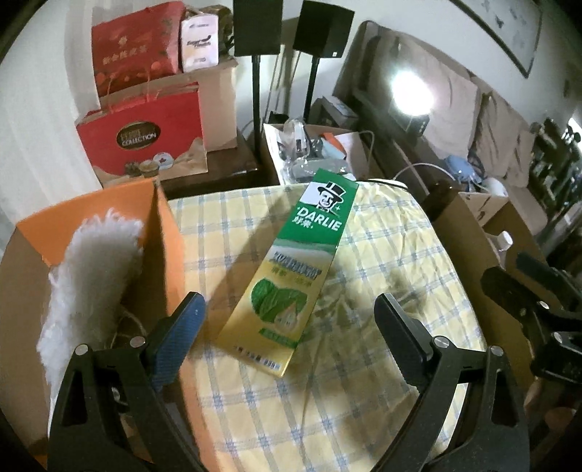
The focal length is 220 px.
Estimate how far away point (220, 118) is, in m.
0.546
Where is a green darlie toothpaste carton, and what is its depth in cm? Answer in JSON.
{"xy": [263, 330], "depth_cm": 15.6}
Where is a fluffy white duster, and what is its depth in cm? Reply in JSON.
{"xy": [102, 261], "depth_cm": 14.6}
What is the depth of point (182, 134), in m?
0.454
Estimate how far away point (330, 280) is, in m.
0.235
